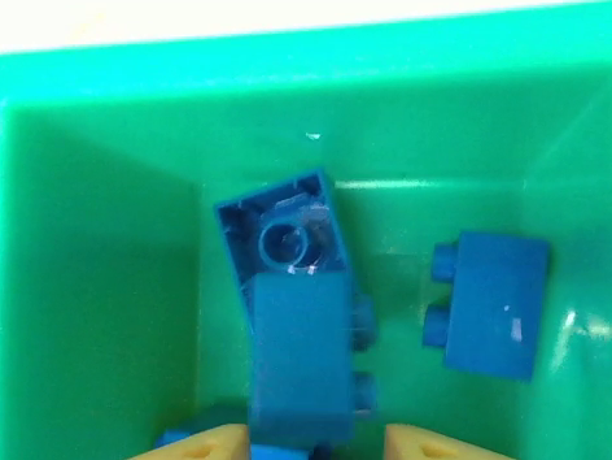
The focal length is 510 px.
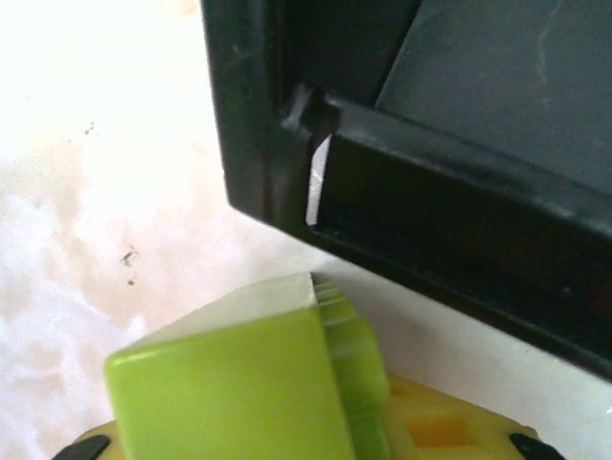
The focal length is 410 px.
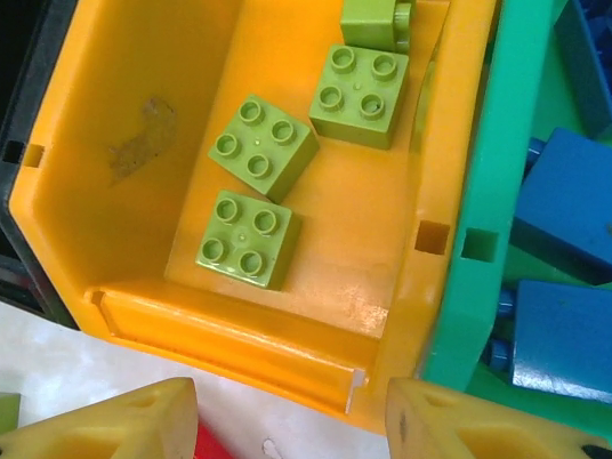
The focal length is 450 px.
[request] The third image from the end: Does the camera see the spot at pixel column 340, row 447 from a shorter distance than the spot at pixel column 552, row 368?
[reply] no
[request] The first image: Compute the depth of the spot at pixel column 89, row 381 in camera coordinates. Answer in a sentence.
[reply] The spot at pixel column 89, row 381 sits about 0.115 m away.
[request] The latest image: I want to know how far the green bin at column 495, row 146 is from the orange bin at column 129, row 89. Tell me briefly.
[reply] About 0.120 m apart.
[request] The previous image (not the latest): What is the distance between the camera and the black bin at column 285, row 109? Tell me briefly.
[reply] Estimated at 0.048 m.
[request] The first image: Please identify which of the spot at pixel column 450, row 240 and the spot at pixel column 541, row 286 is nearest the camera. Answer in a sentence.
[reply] The spot at pixel column 541, row 286 is nearer.
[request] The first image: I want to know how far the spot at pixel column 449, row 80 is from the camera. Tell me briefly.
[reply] Close to 0.080 m.
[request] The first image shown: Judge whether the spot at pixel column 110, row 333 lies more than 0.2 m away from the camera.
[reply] no
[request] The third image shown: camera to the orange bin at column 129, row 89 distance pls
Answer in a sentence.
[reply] That's 0.153 m.
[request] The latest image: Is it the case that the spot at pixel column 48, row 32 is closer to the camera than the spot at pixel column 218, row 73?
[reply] yes
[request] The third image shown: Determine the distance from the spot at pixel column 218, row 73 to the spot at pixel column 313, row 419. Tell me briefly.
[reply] roughly 0.154 m
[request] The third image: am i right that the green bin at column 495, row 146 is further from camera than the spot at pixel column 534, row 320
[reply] no
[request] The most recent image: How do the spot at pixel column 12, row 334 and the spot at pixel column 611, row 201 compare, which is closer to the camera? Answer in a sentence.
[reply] It's the spot at pixel column 611, row 201.
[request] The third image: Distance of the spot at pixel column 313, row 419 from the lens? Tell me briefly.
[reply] About 0.175 m.
